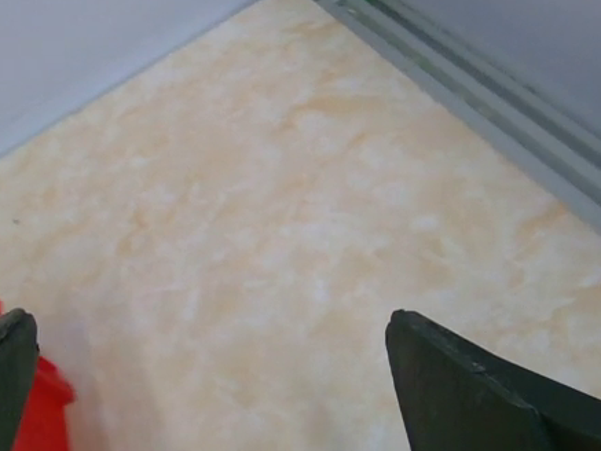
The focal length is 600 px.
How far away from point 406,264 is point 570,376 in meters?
0.10

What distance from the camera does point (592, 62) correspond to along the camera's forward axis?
1.259 feet

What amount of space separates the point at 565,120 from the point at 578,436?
0.36 metres

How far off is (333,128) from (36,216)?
24.5 cm

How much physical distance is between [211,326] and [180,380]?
0.04 m

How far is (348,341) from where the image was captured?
33.7cm

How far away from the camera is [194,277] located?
388 millimetres

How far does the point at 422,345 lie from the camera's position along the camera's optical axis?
0.13 metres

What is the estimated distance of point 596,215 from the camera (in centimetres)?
34.9

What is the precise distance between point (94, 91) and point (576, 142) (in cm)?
40.4

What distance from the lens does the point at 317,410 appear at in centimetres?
31.8

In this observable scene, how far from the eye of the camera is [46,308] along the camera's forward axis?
40.3 centimetres

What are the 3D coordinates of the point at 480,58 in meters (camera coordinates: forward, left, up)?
(0.459, -0.131, 0.123)

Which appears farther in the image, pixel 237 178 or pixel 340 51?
pixel 340 51

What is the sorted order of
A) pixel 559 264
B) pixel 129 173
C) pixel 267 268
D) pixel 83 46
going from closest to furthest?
pixel 559 264 → pixel 267 268 → pixel 129 173 → pixel 83 46

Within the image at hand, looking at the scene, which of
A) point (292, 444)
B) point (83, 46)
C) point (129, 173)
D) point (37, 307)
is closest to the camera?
point (292, 444)

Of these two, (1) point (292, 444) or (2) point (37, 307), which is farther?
(2) point (37, 307)

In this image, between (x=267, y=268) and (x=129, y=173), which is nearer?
(x=267, y=268)

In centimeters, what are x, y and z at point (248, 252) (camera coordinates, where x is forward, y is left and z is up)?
(38.9, 3.5, -1.8)

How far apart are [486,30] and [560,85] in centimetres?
7.5

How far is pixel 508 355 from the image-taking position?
314 mm

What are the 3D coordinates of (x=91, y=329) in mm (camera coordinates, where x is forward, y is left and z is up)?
(383, 140, -69)

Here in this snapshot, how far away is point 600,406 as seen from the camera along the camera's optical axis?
0.296 feet
